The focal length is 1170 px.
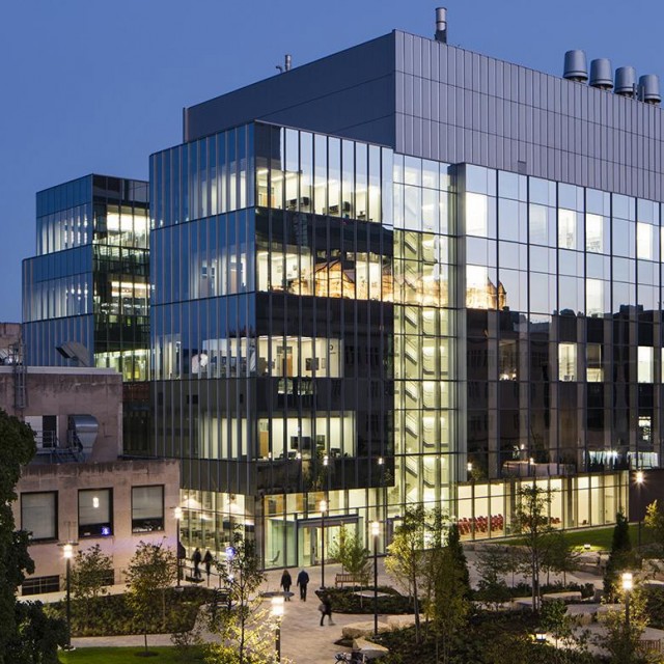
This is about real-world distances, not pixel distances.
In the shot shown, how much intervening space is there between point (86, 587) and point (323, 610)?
9.63m

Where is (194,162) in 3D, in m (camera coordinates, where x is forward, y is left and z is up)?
(68.38, 8.07, 9.95)

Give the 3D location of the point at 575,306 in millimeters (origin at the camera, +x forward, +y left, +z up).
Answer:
(79938, -16691, 1744)

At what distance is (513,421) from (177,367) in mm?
22415

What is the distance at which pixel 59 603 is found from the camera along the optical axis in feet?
155

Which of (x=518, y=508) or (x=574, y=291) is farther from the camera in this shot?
(x=574, y=291)

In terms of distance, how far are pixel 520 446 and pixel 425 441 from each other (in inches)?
323

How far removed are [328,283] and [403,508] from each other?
14.5m

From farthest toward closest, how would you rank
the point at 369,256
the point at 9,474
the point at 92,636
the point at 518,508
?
the point at 369,256 → the point at 518,508 → the point at 92,636 → the point at 9,474

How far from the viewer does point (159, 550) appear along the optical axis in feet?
158

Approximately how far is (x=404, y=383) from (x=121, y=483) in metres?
20.5

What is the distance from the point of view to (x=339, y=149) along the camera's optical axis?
2633 inches

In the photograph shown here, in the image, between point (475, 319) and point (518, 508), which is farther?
point (475, 319)

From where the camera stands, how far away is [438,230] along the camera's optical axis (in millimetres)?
72562

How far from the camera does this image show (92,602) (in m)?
47.2

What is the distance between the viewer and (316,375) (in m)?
65.9

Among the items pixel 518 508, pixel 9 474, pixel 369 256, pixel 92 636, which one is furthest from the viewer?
pixel 369 256

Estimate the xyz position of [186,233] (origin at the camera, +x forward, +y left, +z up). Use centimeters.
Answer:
(6900, 863, 581)

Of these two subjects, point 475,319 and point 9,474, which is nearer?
point 9,474

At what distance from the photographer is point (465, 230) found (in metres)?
73.4

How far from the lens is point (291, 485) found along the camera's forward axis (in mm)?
64375

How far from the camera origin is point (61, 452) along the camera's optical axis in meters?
59.6

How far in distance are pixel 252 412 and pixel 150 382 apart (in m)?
10.3
